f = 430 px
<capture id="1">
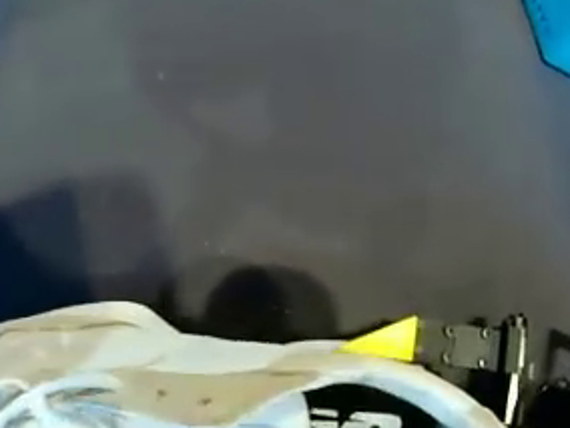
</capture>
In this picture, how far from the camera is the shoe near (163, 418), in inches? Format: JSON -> {"value_in": 4.4}
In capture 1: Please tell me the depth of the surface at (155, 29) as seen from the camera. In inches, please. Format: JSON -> {"value_in": 10.0}
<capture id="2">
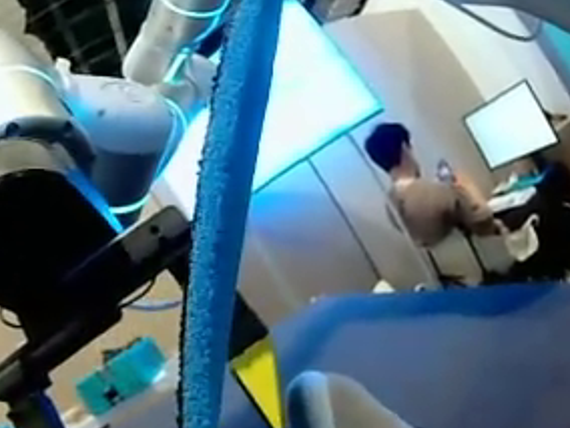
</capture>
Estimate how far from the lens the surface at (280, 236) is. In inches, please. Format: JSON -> {"value_in": 83.8}
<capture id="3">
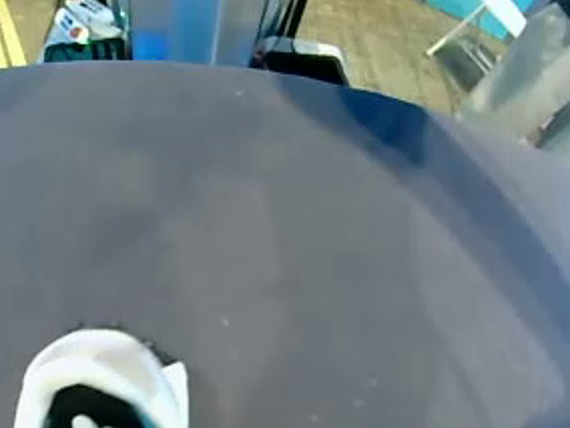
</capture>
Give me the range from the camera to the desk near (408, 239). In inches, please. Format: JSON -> {"value_in": 13.8}
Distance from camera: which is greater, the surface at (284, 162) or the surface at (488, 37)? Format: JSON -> {"value": "surface at (488, 37)"}
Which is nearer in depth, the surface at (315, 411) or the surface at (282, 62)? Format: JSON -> {"value": "surface at (315, 411)"}
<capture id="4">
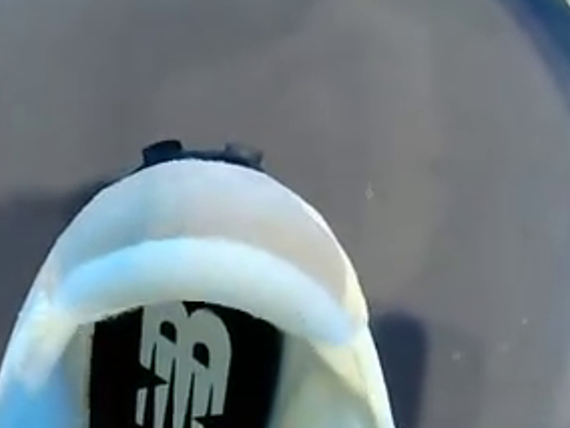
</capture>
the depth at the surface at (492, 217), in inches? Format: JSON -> {"value_in": 8.3}
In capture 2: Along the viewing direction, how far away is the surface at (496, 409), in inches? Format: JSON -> {"value_in": 9.1}
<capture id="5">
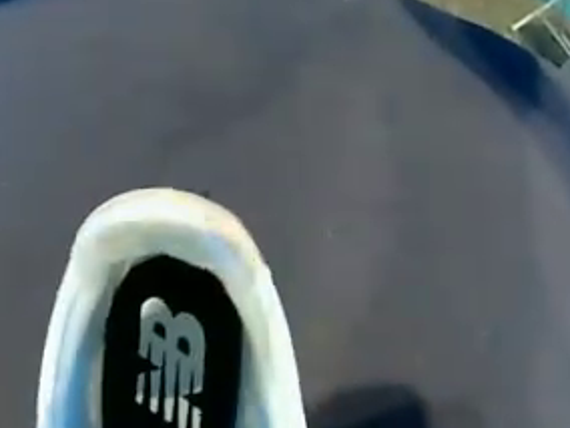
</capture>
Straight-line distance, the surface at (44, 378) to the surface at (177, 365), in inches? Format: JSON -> {"value_in": 2.0}
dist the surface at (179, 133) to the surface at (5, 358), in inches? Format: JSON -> {"value_in": 6.5}
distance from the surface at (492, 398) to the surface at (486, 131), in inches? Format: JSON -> {"value_in": 7.5}
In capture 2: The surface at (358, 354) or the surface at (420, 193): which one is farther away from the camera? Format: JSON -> {"value": "surface at (420, 193)"}
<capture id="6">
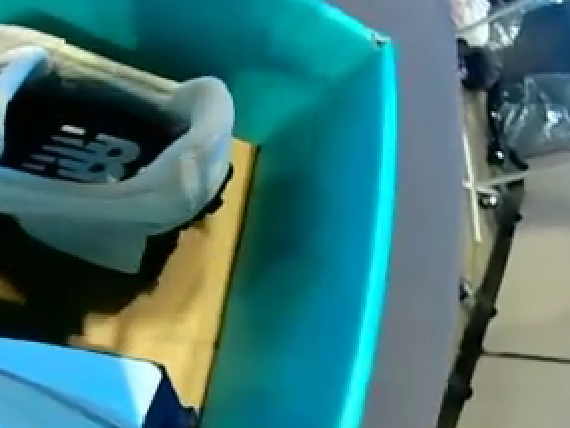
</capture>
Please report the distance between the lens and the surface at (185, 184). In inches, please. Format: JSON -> {"value_in": 6.3}
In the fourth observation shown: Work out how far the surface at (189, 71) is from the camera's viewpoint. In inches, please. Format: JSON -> {"value_in": 7.2}
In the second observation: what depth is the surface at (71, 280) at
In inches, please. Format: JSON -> {"value_in": 7.0}
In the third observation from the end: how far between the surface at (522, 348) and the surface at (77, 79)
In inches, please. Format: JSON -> {"value_in": 10.3}
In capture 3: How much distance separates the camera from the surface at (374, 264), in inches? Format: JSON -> {"value_in": 13.0}
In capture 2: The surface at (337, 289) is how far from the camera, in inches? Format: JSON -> {"value_in": 83.8}
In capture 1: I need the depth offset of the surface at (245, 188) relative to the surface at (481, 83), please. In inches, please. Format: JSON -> {"value_in": -1.9}
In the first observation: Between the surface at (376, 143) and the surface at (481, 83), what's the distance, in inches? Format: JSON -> {"value_in": 4.4}
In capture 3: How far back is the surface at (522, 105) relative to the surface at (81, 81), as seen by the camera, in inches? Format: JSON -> {"value_in": 18.9}
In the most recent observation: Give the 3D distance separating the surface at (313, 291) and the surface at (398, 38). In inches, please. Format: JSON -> {"value_in": 14.3}
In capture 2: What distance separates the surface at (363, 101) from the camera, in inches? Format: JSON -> {"value_in": 70.3}
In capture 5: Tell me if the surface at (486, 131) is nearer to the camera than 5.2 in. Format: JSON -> {"value": false}
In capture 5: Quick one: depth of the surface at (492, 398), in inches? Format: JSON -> {"value_in": 9.0}
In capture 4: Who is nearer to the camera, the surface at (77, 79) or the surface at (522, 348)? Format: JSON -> {"value": "surface at (77, 79)"}
